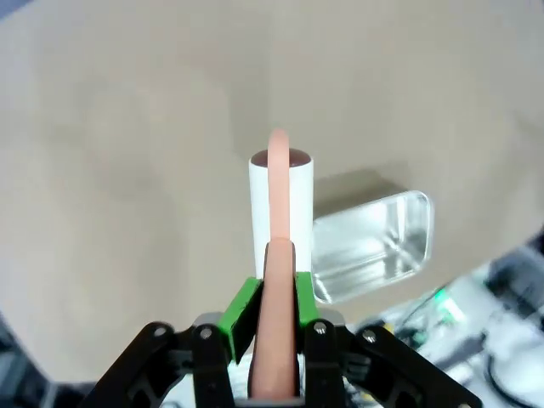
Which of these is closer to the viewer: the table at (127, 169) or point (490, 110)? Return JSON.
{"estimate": "table at (127, 169)"}
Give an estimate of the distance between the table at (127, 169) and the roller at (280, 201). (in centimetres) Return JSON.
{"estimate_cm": 23.6}
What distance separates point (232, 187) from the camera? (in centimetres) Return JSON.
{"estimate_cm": 37.0}
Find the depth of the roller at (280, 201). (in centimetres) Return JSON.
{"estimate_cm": 17.9}
